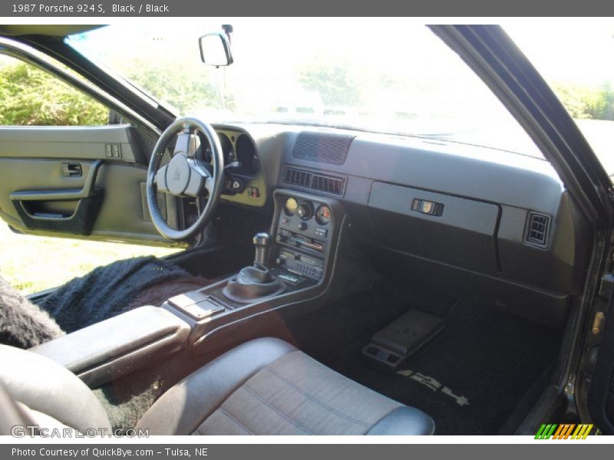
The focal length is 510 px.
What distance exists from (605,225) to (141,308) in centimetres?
165

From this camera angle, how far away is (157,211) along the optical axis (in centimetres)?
240

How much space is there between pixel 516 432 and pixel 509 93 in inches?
51.9

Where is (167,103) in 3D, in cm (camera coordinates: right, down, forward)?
(-83, -75, 300)

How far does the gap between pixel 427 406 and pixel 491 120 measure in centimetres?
128

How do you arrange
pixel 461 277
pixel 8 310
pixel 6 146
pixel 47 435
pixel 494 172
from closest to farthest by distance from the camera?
pixel 47 435, pixel 8 310, pixel 494 172, pixel 461 277, pixel 6 146

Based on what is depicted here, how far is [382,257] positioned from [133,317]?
4.39 feet

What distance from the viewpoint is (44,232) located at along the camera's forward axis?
10.5 ft

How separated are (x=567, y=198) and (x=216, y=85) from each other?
7.08ft

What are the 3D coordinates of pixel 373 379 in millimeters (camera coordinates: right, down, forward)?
(326, 733, 2490)

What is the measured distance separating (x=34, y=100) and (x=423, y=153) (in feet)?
7.43

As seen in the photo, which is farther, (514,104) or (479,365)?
(479,365)

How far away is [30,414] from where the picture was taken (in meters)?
0.88

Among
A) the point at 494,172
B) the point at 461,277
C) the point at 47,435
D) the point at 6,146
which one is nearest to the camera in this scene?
the point at 47,435

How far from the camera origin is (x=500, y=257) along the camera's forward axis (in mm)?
2016

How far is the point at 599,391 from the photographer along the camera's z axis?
1.76 metres

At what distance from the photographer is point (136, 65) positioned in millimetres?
2920

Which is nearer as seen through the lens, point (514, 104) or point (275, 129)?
point (514, 104)

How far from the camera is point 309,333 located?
2.45m

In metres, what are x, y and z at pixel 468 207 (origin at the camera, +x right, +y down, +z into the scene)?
(0.63, -0.09, 1.97)

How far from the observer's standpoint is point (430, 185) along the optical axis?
81.1 inches

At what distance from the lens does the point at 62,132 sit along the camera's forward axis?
3.04m
